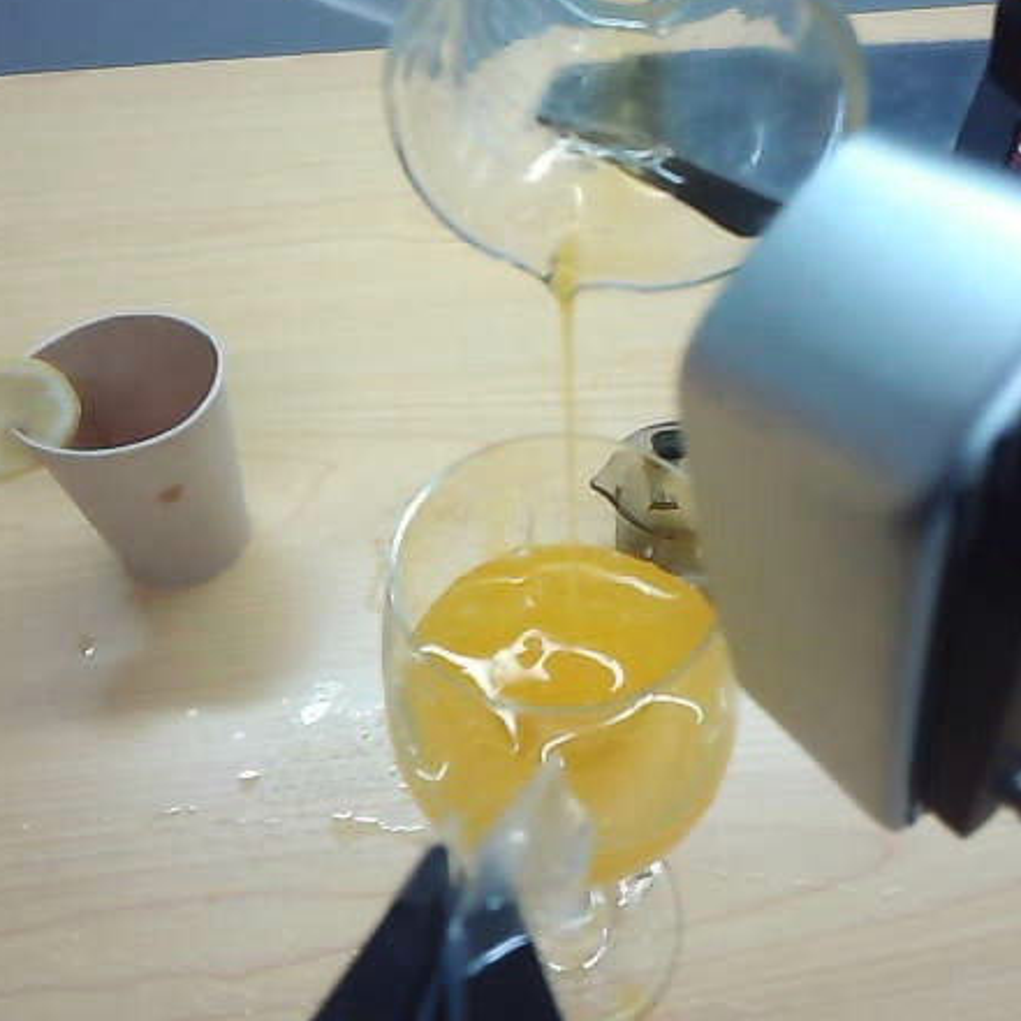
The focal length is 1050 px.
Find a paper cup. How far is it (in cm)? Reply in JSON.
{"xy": [149, 466], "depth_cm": 37.0}
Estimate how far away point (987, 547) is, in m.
0.074
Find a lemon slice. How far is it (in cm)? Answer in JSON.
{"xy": [3, 397], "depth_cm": 35.8}
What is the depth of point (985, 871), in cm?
35.6
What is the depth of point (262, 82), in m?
0.697
